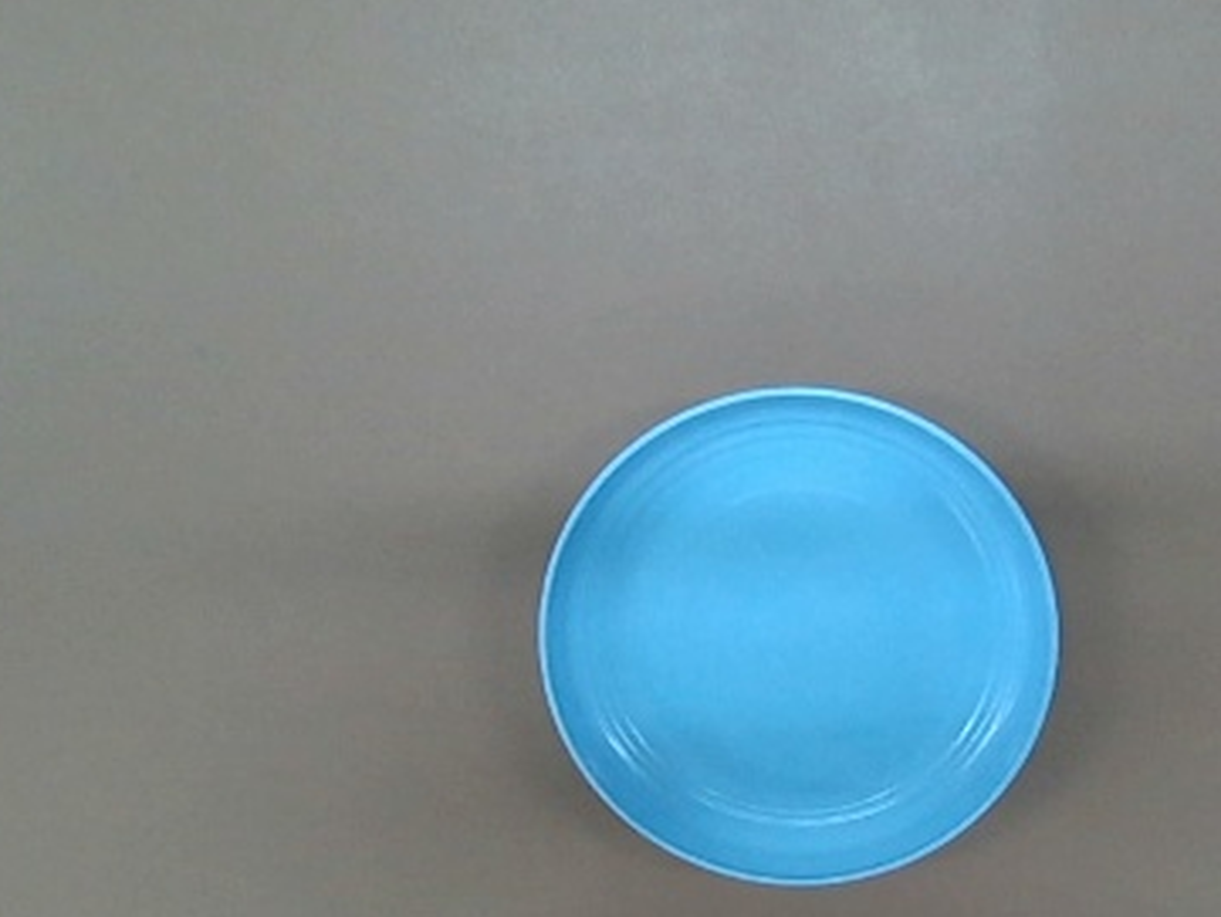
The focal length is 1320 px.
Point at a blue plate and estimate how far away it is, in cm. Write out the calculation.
Position in the image: (803, 634)
Edge pixels: (542, 636), (1056, 636)
Span in pixels = 1056 - 542 = 514 px
Actual span ~ 19.6 cm
Depth = focal length * actual span / span in pixels = 1320 * 19.6 / 514 = 50.3 cm
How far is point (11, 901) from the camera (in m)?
0.57
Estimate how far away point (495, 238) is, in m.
0.48
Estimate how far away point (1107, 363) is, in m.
0.49
